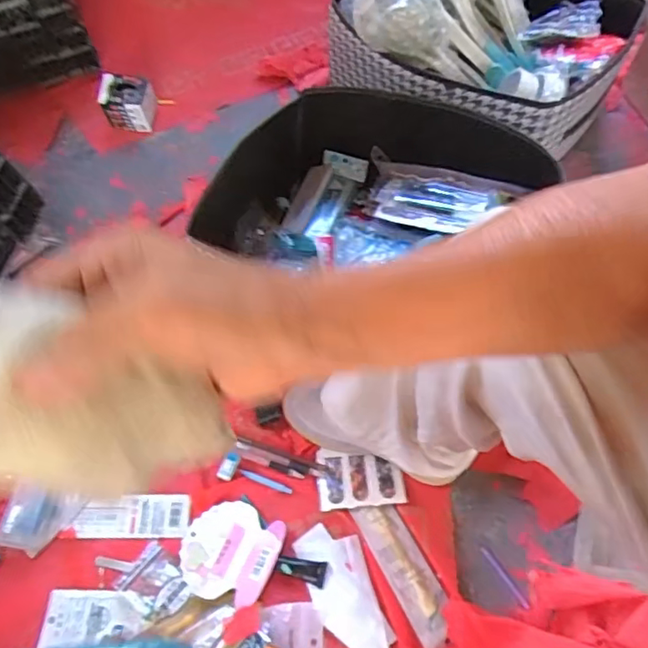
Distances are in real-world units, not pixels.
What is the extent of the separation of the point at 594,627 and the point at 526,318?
48.4cm

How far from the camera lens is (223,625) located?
0.631 metres

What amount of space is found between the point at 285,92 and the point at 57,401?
945 mm

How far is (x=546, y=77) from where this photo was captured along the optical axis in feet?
2.519

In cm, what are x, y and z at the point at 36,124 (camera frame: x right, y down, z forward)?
(-49.5, -34.4, 96.7)

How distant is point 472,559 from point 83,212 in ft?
2.541

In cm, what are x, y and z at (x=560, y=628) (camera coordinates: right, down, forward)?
(24.7, 31.7, 58.5)

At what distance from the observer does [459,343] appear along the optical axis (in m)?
0.256

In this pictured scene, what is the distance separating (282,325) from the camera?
207 mm

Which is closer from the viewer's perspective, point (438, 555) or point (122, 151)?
point (438, 555)

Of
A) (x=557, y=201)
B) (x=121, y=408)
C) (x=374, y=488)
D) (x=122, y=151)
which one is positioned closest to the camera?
(x=121, y=408)

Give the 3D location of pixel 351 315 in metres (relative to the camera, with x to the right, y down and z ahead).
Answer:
(0.011, -0.003, 0.221)

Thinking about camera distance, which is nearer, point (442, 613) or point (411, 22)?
point (442, 613)

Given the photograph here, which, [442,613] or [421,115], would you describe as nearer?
[442,613]

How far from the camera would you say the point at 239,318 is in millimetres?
199

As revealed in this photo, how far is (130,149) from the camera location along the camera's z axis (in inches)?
38.60

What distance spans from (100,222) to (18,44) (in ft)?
1.166

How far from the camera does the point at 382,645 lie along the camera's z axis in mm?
616

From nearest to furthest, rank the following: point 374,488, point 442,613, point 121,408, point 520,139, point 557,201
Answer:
point 121,408 < point 557,201 < point 442,613 < point 374,488 < point 520,139

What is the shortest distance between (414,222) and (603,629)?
1.746ft

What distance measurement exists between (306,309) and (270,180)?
0.655 metres

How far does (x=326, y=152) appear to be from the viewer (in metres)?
0.882

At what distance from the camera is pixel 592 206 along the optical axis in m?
0.251
